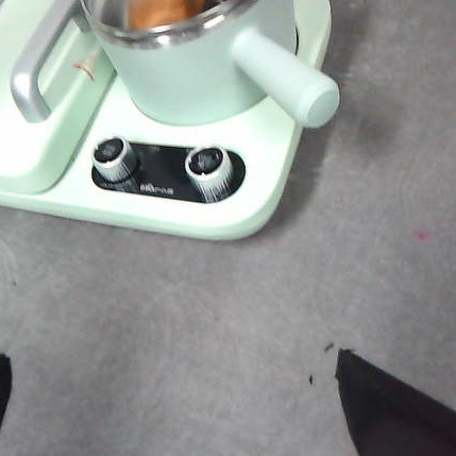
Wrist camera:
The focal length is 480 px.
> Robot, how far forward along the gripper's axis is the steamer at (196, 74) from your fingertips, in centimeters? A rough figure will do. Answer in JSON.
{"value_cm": 27}
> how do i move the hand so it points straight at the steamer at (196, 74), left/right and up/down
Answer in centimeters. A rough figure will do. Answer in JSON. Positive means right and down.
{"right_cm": 2, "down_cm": -7}
